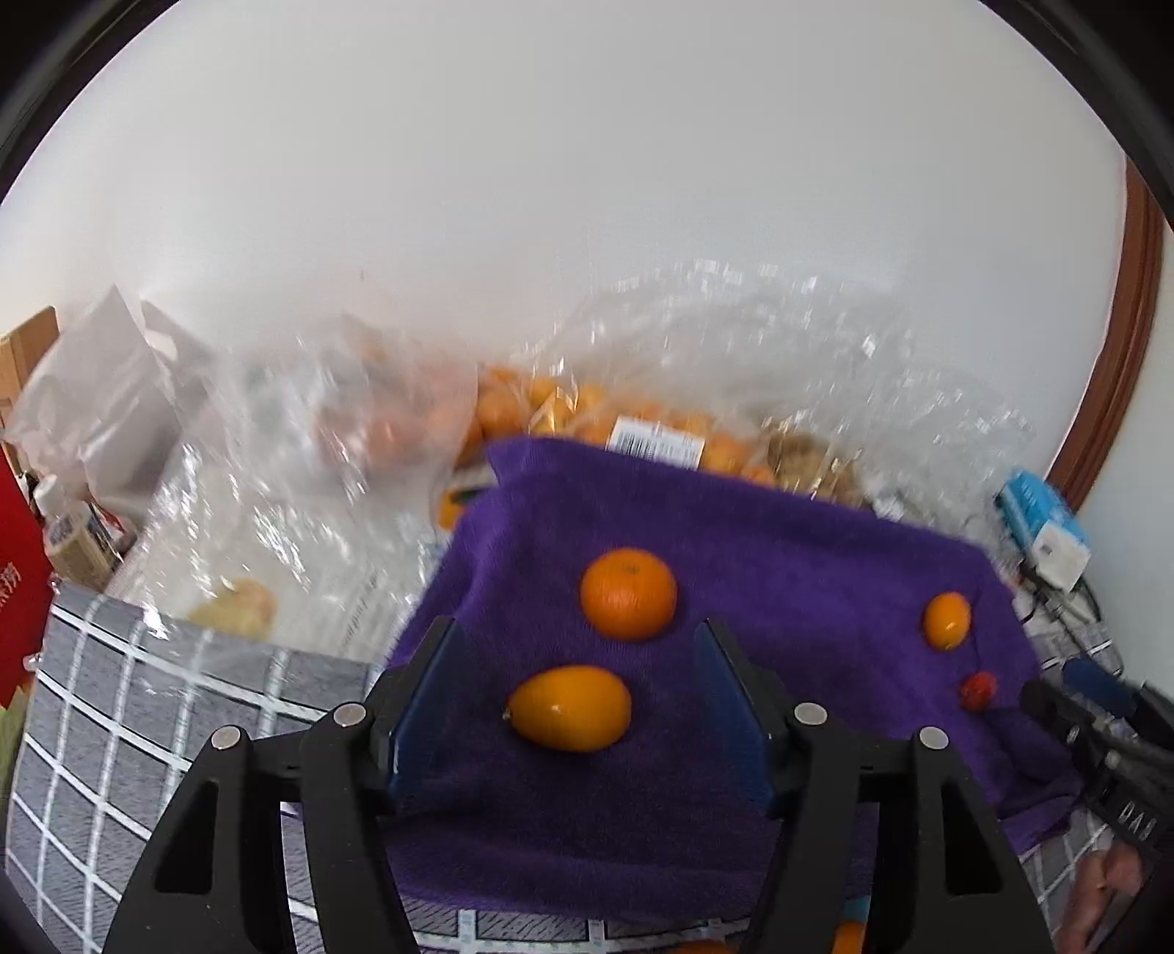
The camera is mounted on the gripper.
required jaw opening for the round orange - 0.042 m
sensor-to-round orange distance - 0.179 m
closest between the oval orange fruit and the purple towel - The oval orange fruit
